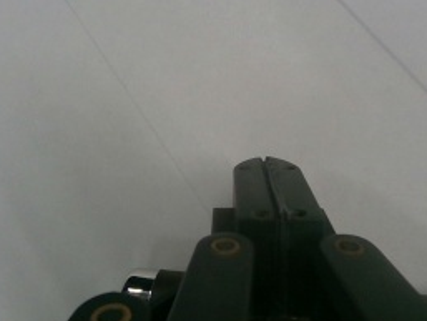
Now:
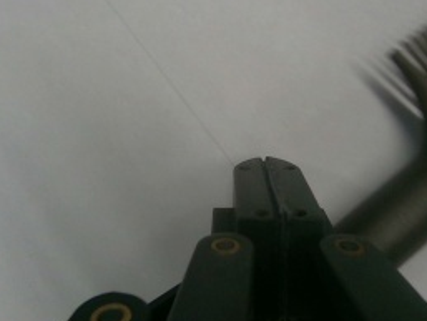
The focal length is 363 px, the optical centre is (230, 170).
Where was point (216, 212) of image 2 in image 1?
on the gripper
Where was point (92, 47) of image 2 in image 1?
[126, 159]
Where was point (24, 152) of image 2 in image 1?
[55, 255]
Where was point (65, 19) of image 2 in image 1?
[101, 129]
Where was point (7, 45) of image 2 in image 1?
[44, 149]
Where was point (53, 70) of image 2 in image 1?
[88, 178]
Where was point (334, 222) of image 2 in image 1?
out of view
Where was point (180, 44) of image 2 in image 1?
[209, 164]
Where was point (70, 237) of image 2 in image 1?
out of view
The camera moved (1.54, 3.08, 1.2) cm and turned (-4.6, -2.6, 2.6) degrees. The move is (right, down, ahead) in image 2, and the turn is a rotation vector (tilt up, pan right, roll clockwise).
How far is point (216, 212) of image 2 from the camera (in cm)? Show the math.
Same point in image 1: it moves with the camera, so can't triangulate
Estimated depth ≈ 8.9 cm
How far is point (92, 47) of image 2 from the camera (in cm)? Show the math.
Same point in image 1: (126, 159)
Lens distortion: small
Corrected for the turn = (126, 159) rotated by (4.6, 2.6, -2.6) degrees = (142, 134)
Disparity in y = 134 - 47 = 87 px
Pixels from centre = 134 - 170 = -36 px
Depth = (focal length · move down - pixels from centre · move ahead) / disparity = (363 · 3.08 - (-36) · 1.2) / 87 = (1118.04 - (-43.2)) / 87 = 1161.24 / 87 = 13.3 cm
